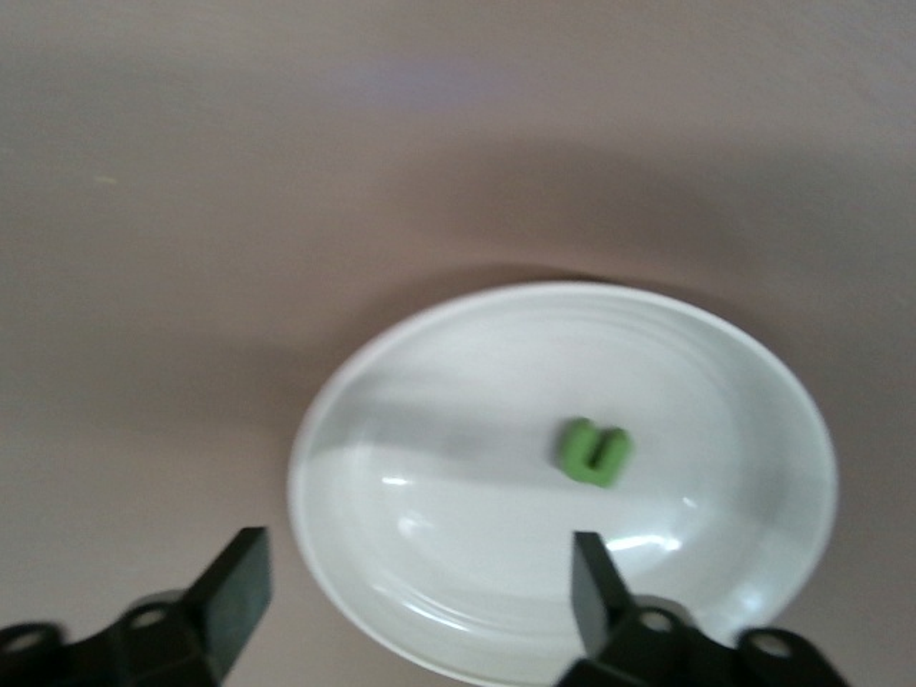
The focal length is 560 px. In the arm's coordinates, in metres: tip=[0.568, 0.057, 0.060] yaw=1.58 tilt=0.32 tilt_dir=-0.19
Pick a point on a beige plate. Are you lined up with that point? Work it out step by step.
Beige plate: at (415, 471)
Where the gripper would land: (441, 436)
Offset right in the image ≈ -0.011 m
Offset up in the image ≈ -0.017 m
Image right, in the arm's axes = (cos(yaw), sin(yaw)) = (cos(1.58), sin(1.58)) = (-0.009, 1.000)
Image up, in the arm's axes = (-sin(yaw), cos(yaw)) = (-1.000, -0.009)
Move = offset right × image right + offset up × image up = -0.011 × (-0.009, 1.000) + (-0.017) × (-1.000, -0.009) = (0.017, -0.011) m
Goal = tip + move = (0.568, 0.057) + (0.017, -0.011) = (0.585, 0.046) m
Distance to move = √(0.017² + (-0.011)²) = 0.02025 m
Lined up (within 0.02 m)? 0.02025 ≥ 0.02, so no
